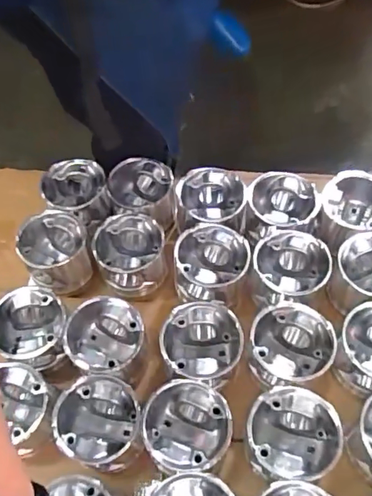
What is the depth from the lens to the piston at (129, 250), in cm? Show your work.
Edges: (129, 213), (129, 298)
Real span across the line of sight: about 11.7 cm
Apparent span = 298 - 213 = 85 px
Focal length: about 490 px
Depth = focal length * real span / apparent span = 490 * 11.7 / 85 = 67.4 cm
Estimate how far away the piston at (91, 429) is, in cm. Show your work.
Edges: (100, 374), (100, 471)
Real span across the line of sight: about 11.0 cm
Apparent span = 471 - 374 = 97 px
Depth = focal length * real span / apparent span = 490 * 11.0 / 97 = 55.6 cm
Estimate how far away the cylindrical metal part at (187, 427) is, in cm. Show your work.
Edges: (187, 379), (187, 471)
Real span across the line of sight: about 10.3 cm
Apparent span = 471 - 379 = 92 px
Depth = focal length * real span / apparent span = 490 * 10.3 / 92 = 54.9 cm
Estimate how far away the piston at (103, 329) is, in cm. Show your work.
Edges: (63, 334), (144, 334)
Real span across the line of sight: about 9.9 cm
Apparent span = 144 - 63 = 81 px
Depth = focal length * real span / apparent span = 490 * 9.9 / 81 = 59.9 cm
